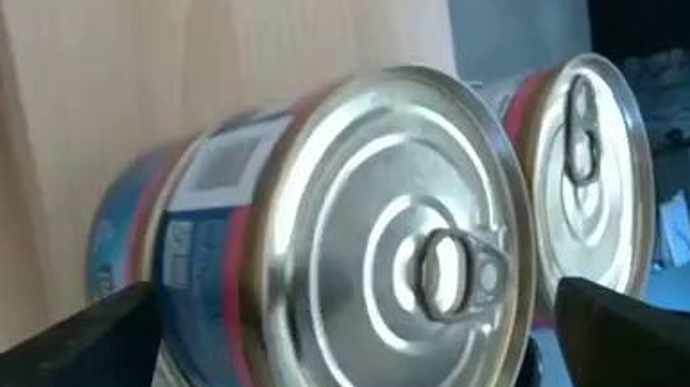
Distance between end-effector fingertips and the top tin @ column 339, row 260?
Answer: roughly 0.4 inches
